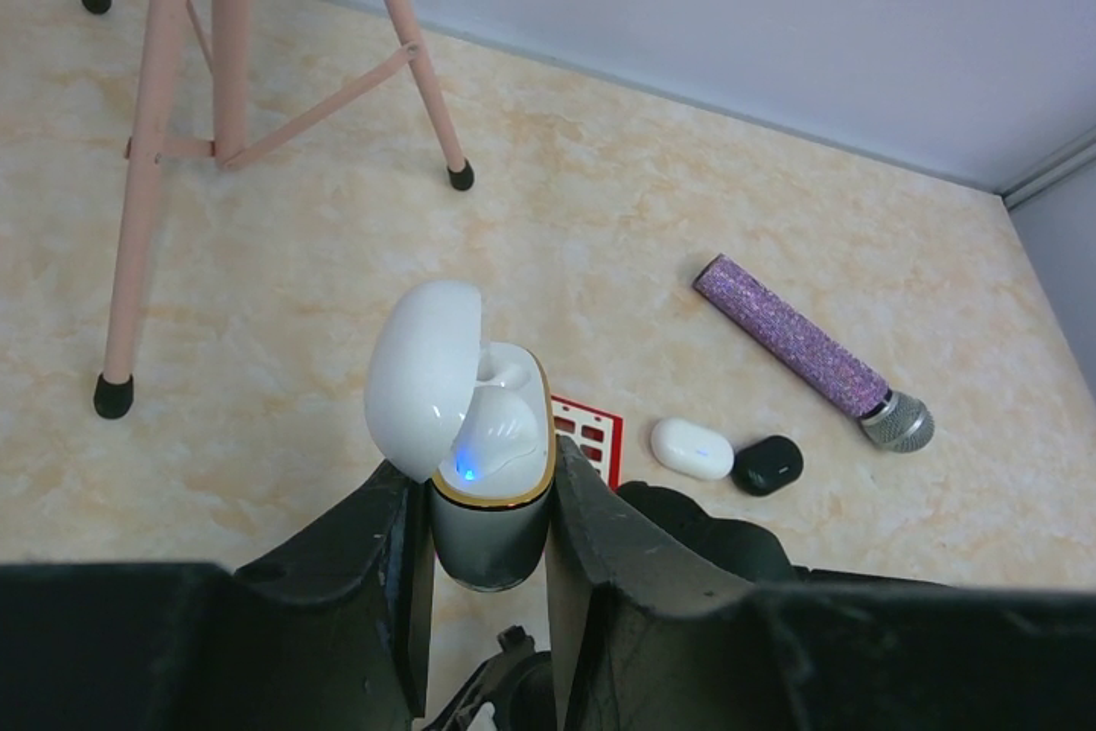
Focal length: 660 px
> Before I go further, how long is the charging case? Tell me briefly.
That's around 2 inches.
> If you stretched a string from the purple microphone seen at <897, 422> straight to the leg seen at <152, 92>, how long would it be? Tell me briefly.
Roughly 23 inches in a straight line.
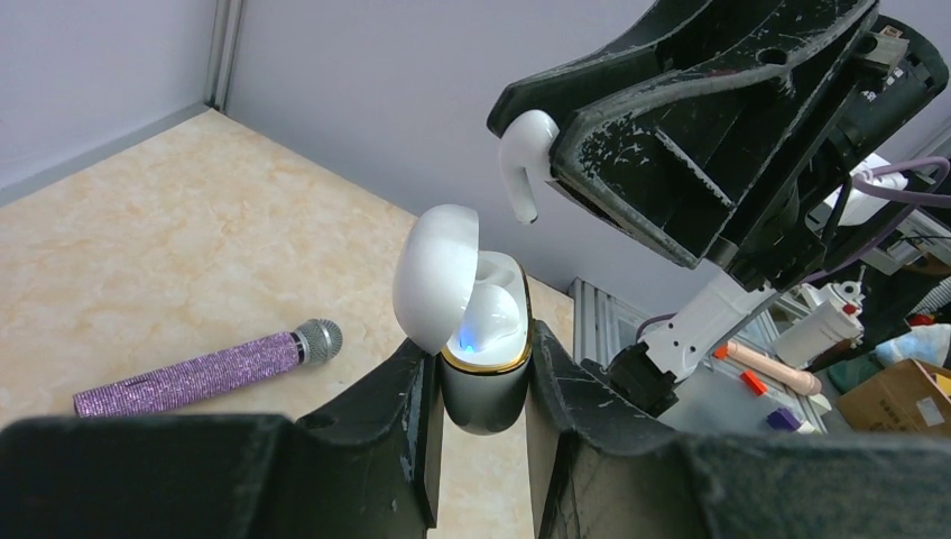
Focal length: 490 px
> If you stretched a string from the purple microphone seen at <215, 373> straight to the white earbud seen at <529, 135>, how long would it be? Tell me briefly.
Roughly 17 inches in a straight line.
